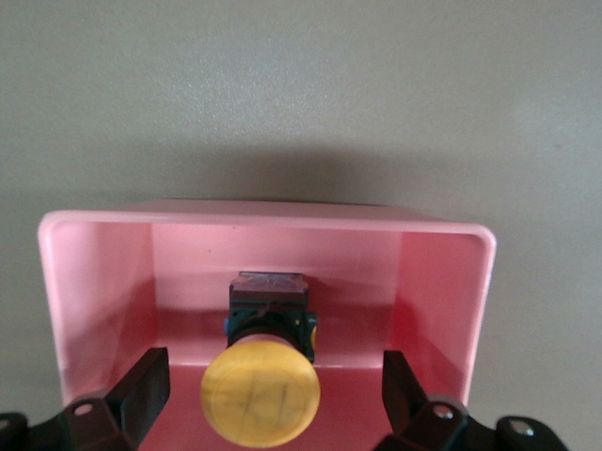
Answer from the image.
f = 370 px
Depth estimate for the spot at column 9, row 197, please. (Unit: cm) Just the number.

17.7

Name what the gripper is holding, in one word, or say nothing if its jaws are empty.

Nothing

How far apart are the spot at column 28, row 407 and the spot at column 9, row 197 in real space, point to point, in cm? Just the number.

12.0

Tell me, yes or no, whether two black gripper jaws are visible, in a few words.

Yes, two are visible

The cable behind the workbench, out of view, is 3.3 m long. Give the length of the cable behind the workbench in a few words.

3.3 m

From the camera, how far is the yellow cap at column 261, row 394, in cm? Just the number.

11.5

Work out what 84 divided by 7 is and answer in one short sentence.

84 divided by 7 is 12.

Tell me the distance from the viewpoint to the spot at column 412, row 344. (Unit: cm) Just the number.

17.6

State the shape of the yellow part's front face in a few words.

Round, like a disc

